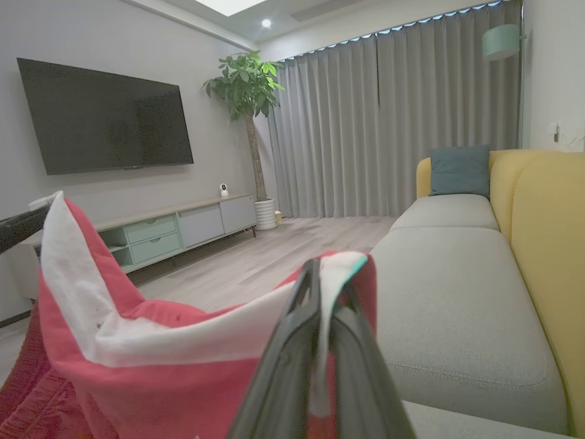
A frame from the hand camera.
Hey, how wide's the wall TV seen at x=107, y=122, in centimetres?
About 73.0 centimetres.
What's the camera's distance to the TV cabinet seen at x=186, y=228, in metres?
About 2.576 metres.
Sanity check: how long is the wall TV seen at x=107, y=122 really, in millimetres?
About 1188 millimetres.
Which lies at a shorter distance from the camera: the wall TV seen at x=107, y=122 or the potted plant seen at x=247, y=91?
The wall TV.
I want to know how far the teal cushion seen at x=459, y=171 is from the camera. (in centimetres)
About 248.5 centimetres.
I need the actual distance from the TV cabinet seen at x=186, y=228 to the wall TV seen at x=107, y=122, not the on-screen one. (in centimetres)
About 97.1 centimetres.
